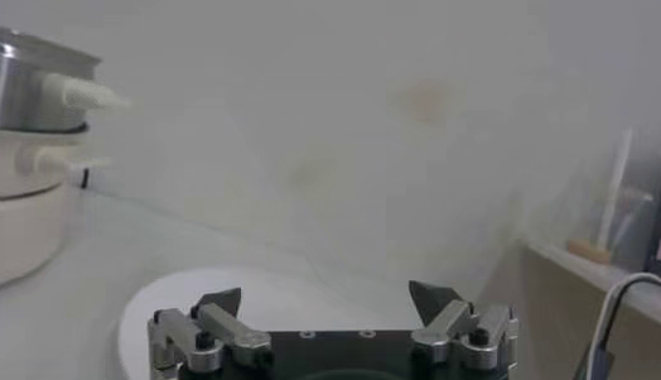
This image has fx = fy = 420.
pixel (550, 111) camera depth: 74 cm
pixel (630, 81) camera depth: 75 cm
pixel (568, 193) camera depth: 77 cm
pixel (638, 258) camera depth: 69 cm
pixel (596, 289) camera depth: 79 cm
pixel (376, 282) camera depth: 73 cm
